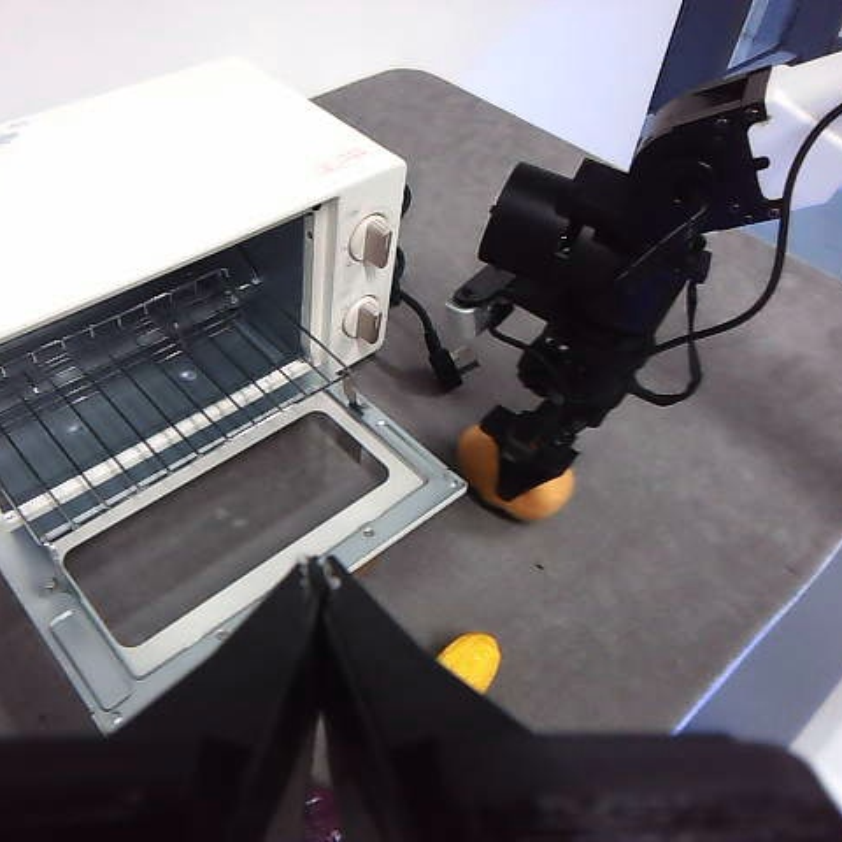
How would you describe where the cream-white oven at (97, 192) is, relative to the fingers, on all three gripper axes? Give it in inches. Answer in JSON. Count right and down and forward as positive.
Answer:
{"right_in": -5.6, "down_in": -1.2, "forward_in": 16.7}
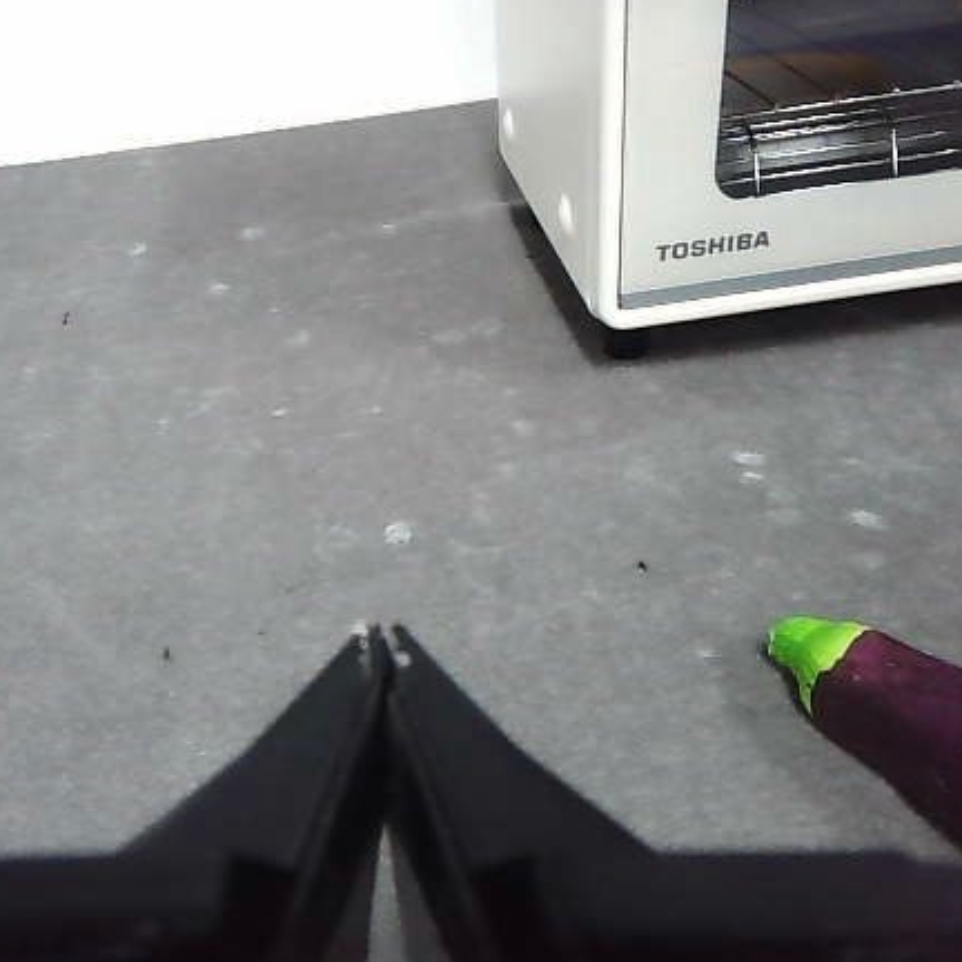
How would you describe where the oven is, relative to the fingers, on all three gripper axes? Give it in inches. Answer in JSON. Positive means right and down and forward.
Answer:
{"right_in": 4.2, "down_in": -2.3, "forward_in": 10.0}
